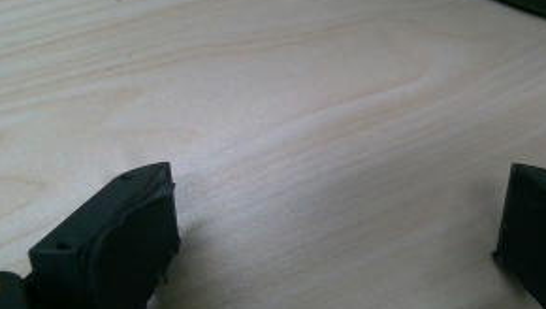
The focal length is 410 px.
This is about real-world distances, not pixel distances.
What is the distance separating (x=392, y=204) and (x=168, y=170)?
58 mm

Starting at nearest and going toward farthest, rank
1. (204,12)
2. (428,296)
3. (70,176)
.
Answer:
(428,296) < (70,176) < (204,12)

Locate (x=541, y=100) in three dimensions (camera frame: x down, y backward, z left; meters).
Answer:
(-0.017, -0.119, -0.082)

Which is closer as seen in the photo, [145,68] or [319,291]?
[319,291]

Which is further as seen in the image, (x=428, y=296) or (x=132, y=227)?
(x=428, y=296)

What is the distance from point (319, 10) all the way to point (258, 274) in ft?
0.30

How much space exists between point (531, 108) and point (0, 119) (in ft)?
0.52

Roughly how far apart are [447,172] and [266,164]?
50 mm

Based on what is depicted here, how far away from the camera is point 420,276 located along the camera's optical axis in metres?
0.10

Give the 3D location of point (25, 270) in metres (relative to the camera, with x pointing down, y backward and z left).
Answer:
(0.029, -0.105, 0.061)

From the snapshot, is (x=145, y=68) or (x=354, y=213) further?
(x=145, y=68)

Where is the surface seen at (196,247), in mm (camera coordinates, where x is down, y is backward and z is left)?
(24, -105, 19)

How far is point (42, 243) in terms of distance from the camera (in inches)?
2.50

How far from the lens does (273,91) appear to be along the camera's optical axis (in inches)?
5.00

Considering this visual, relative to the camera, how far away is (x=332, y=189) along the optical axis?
110 mm

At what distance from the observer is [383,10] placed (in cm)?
14.1

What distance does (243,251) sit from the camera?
103 millimetres

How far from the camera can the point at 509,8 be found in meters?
0.14

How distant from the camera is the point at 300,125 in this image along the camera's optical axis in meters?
0.12

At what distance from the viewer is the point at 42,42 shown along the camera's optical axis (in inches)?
5.62

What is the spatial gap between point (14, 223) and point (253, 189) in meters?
0.06

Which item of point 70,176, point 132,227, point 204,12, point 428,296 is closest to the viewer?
point 132,227

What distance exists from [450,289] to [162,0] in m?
0.13
